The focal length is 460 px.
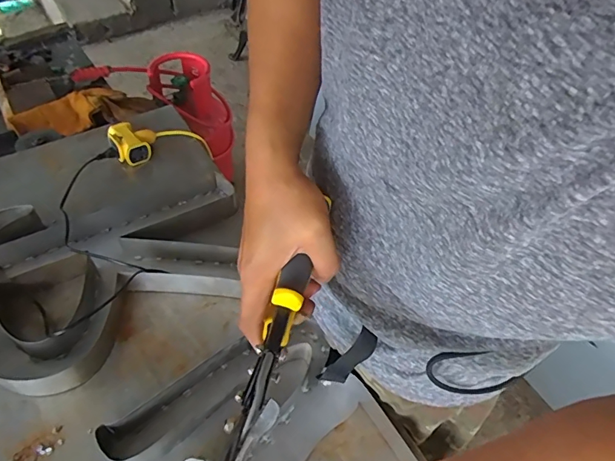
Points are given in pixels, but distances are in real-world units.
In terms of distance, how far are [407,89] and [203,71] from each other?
1.398 metres

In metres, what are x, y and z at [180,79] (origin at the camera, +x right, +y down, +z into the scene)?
(-0.426, -0.503, 1.510)

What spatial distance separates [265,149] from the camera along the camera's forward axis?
1.196ft

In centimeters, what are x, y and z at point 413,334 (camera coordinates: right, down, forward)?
(9.0, 9.0, 39.6)

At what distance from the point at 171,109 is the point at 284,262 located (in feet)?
2.553

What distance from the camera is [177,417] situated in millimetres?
593

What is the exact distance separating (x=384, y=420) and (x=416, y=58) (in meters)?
0.499

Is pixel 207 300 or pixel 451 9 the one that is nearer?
pixel 451 9

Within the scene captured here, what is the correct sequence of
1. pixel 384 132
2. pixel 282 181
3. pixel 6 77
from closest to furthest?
pixel 384 132 → pixel 282 181 → pixel 6 77

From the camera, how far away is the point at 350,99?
298mm

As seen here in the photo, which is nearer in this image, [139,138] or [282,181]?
[282,181]

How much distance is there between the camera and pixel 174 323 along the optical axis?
2.213ft

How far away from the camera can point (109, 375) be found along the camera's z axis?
2.038 feet

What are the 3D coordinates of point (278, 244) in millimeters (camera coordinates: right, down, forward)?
(-22, 10, 343)

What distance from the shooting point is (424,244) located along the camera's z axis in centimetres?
29.2

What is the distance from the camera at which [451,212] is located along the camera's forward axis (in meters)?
0.259

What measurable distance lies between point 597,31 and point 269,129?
0.793ft

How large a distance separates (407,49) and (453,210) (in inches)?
3.56

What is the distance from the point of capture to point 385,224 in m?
0.337

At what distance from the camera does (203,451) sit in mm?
572

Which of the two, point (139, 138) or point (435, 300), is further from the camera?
point (139, 138)

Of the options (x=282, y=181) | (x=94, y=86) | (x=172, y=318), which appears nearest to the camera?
(x=282, y=181)

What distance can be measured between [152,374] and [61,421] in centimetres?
12.3
